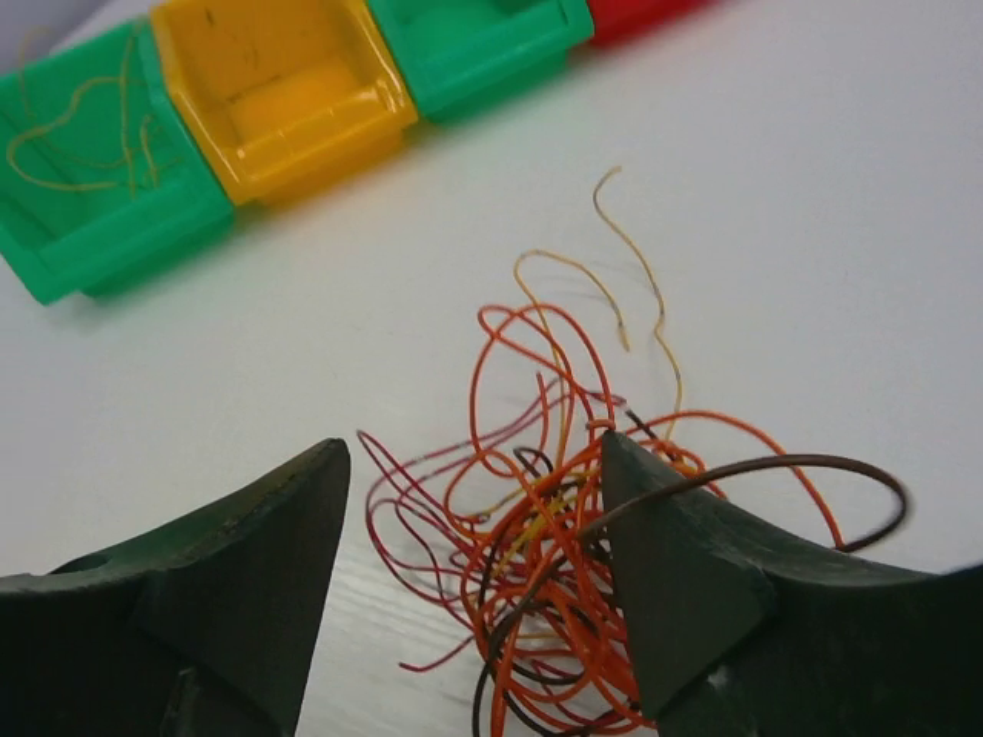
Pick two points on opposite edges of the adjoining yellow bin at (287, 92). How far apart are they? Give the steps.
Real size ≈ 11.9 cm
Edge pixels: (185, 121), (378, 34)
Size in the image = sqrt((378 - 185)^2 + (121 - 34)^2) = 212 px
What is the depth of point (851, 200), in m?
0.281
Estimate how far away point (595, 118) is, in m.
0.361
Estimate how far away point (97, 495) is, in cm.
28.4
